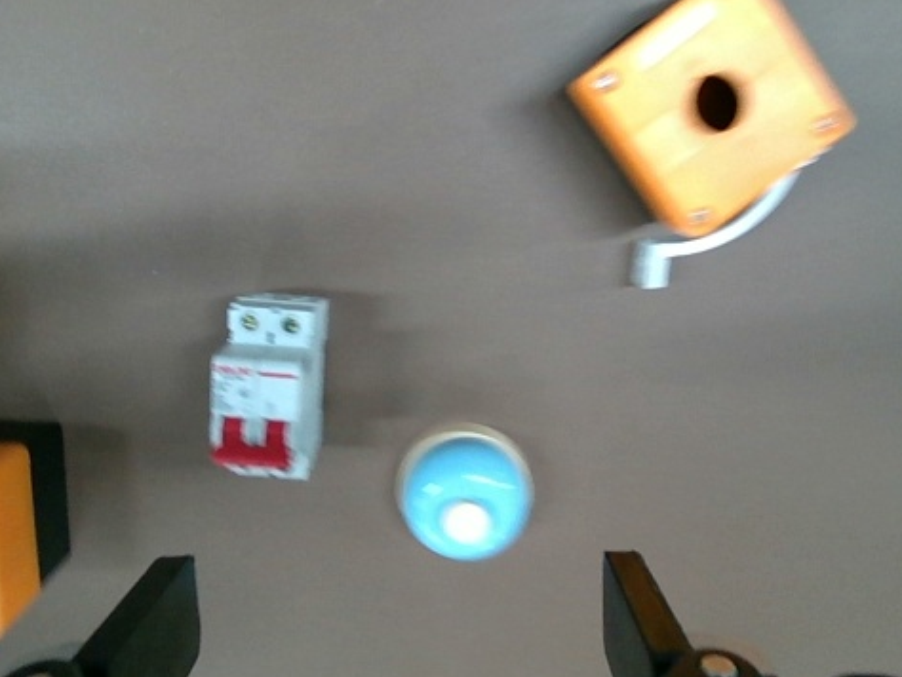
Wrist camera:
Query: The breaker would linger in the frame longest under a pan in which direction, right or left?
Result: Left
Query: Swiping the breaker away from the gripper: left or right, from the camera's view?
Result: Left
